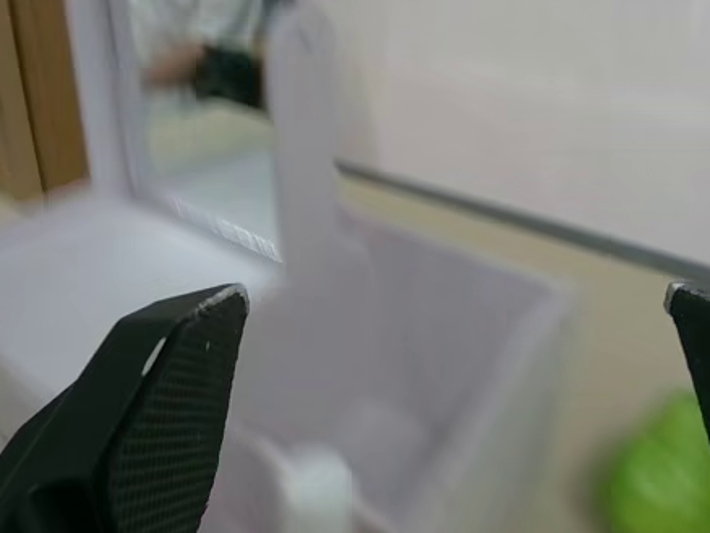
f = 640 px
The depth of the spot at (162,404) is 7.2 cm.
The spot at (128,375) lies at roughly 7.1 cm from the camera.
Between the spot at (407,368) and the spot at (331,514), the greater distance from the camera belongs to the spot at (407,368).
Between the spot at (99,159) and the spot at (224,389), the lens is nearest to the spot at (224,389).
